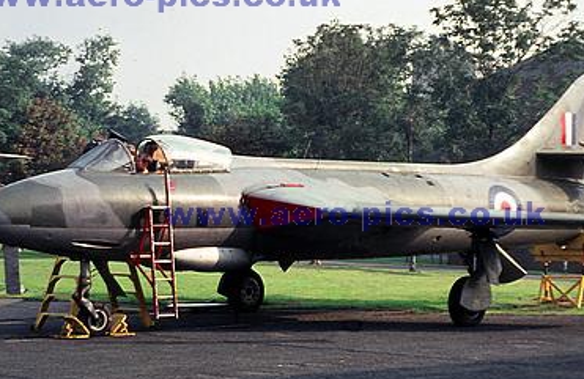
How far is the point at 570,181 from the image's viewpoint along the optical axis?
25414 millimetres

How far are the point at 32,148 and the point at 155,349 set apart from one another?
55.6m

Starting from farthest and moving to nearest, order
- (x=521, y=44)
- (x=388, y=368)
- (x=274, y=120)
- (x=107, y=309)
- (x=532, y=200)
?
(x=274, y=120), (x=521, y=44), (x=532, y=200), (x=107, y=309), (x=388, y=368)

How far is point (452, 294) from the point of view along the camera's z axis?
20489 mm

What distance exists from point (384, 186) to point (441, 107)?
112 ft

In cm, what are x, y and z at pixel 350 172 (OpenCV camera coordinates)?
(113, -34, 2249)

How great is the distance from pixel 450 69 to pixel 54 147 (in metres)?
25.4

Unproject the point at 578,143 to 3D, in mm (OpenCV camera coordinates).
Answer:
(6387, -1021, 25492)

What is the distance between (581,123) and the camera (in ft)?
84.2

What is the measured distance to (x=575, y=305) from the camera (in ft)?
80.6

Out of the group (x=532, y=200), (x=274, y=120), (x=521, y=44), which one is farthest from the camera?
(x=274, y=120)

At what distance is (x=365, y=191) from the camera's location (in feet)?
71.5

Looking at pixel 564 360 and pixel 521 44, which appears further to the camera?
pixel 521 44

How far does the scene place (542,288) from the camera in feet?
86.3

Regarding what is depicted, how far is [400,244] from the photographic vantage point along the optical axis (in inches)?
852

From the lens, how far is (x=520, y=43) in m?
54.7

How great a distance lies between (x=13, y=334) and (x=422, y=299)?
11235 mm

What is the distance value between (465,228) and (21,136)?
52.8m

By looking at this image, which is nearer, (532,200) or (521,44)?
(532,200)

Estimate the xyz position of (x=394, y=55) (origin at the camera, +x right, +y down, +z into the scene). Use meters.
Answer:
(5.36, -7.01, 60.39)

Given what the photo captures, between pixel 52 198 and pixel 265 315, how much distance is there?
5879mm

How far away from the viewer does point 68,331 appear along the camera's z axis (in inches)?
697

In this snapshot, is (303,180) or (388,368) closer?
(388,368)
